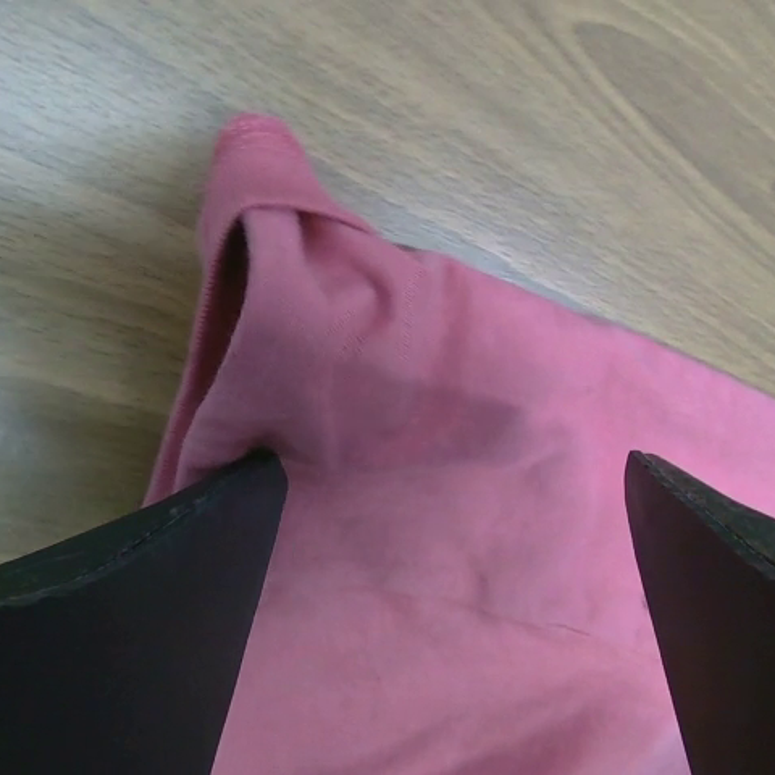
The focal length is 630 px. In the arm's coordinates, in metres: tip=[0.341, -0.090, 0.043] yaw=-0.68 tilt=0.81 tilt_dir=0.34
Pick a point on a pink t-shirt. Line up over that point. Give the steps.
Pink t-shirt: pixel (452, 625)
Where the gripper would land: (416, 442)
Gap right in the picture ~ 0.011 m
Gap up in the picture ~ -0.062 m
Picture right, in the arm's axes = (cos(yaw), sin(yaw)) = (cos(-0.68), sin(-0.68)) = (0.778, -0.629)
Picture up, in the arm's axes = (-sin(yaw), cos(yaw)) = (0.629, 0.778)
Move = gap right * picture right + gap up * picture up = 0.011 * (0.778, -0.629) + (-0.062) * (0.629, 0.778) = (-0.030, -0.055) m
Goal = tip + move = (0.341, -0.090) + (-0.030, -0.055) = (0.311, -0.145) m
Length of the move = sqrt((-0.030)**2 + (-0.055)**2) = 0.063 m
Already lined up (within 0.02 m)? 0.063 >= 0.02, so no
